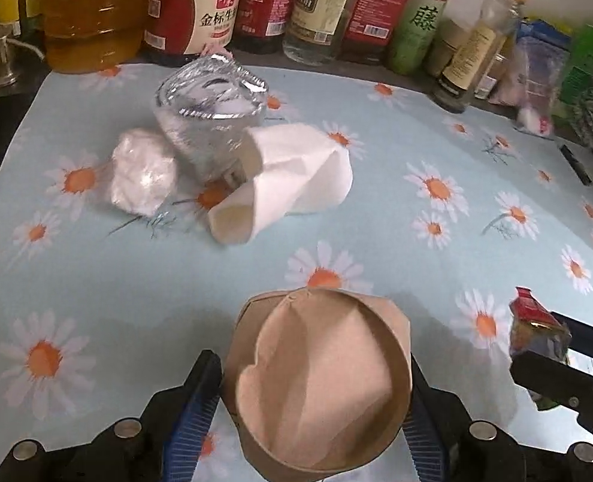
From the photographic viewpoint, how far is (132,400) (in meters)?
0.174

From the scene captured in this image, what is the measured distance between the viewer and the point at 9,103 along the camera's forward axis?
277 mm

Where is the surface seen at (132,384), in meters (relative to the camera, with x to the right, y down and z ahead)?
(-0.092, 0.077, 0.179)

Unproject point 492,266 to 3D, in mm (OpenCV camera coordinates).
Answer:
(171, 20, 292)

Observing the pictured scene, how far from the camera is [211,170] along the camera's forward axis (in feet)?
0.800

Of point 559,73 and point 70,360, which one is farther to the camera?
point 559,73

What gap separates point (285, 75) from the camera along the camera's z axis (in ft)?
1.228

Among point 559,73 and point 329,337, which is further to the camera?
point 559,73

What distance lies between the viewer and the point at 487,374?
0.233 m

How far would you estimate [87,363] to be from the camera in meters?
0.178

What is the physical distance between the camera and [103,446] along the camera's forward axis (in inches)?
2.46

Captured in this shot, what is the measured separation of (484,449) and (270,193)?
0.168 m

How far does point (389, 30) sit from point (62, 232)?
0.409 metres

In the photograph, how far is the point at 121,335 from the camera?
0.192 meters

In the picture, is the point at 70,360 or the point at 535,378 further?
the point at 70,360

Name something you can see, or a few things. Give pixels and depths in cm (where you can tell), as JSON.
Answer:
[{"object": "white tissue", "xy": [289, 178], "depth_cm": 20.7}, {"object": "crushed paper cup", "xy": [322, 381], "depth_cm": 8.6}, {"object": "squashed clear plastic cup", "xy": [211, 106]}]

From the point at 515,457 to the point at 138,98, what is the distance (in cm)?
36.1

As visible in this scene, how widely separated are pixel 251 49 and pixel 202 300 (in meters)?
0.306
